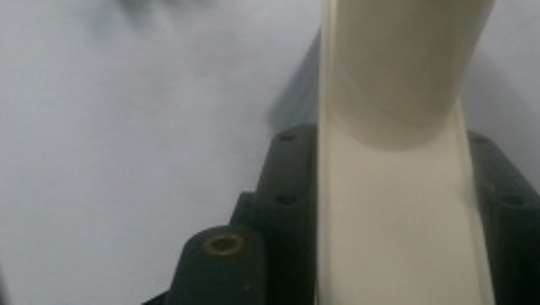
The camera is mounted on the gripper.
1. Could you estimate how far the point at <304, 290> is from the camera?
7.9 cm
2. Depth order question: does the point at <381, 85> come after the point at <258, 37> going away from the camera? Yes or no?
no
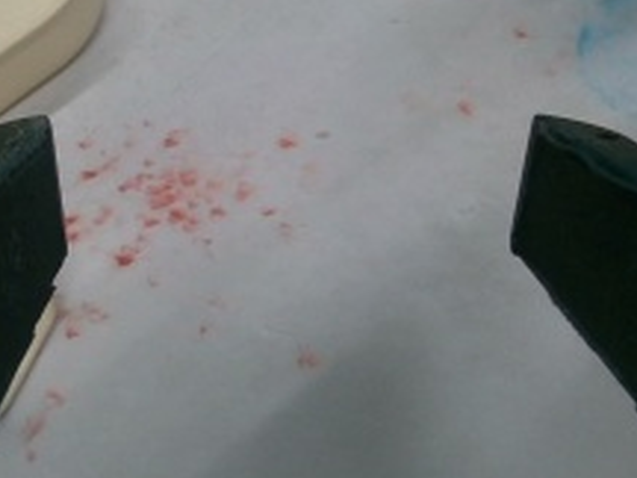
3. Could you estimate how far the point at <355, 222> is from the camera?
15.2 cm
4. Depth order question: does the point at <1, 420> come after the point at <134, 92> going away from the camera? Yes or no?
no
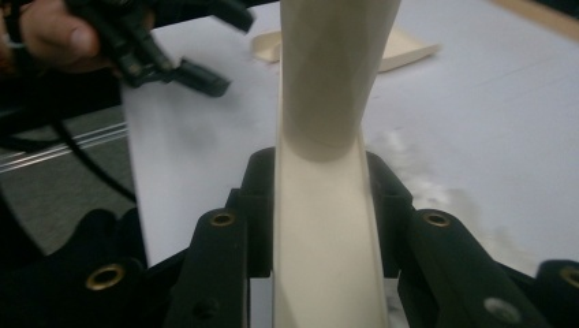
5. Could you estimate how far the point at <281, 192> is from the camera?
8.6 cm
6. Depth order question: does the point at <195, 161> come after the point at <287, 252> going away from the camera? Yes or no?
yes
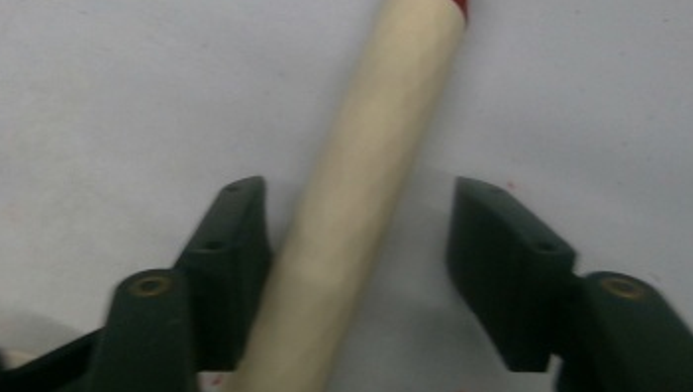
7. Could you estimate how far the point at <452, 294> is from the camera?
11.0 cm
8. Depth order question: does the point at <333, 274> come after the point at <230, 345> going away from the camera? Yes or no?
yes
